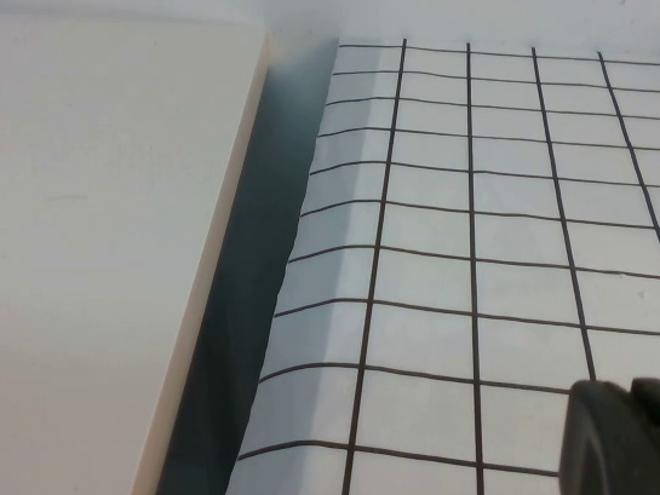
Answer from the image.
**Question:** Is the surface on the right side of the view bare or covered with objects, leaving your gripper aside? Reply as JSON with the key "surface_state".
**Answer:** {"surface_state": "bare"}

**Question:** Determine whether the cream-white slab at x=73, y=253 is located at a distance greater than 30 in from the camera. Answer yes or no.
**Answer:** no

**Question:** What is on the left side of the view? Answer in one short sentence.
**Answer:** It is a plain, cream-white flat slab or panel with a straight edge.

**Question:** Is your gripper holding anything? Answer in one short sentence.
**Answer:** No object can be seen in the visible part of my gripper.

